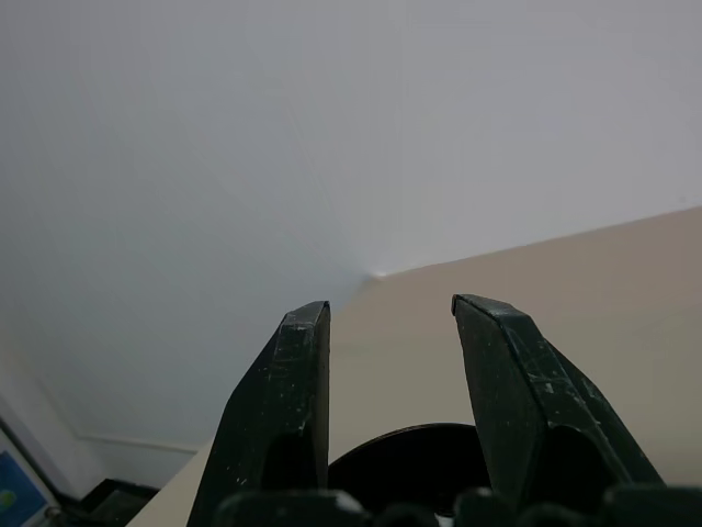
[request] Work out which of the spot at (587, 406) and the spot at (201, 243) is closer to the camera.
[reply] the spot at (587, 406)
[request] Estimate how far the spot at (474, 288) lies from the spot at (587, 406) in the physical scene.
[reply] roughly 43.2 cm
[request] Compare the depth of the spot at (46, 145) and the spot at (306, 507). Which is farther?
[reply] the spot at (46, 145)
[request] Find the depth of the spot at (474, 288).
[reply] roughly 48.2 cm
[request] closer one? the spot at (505, 385) / the spot at (139, 146)
[reply] the spot at (505, 385)
[request] Now find how far the spot at (139, 146) is from the spot at (46, 145).
[reply] roughly 23.7 cm
[request] What distance separates the spot at (201, 243) from the spot at (505, 385)?
[reply] roughly 78.8 cm
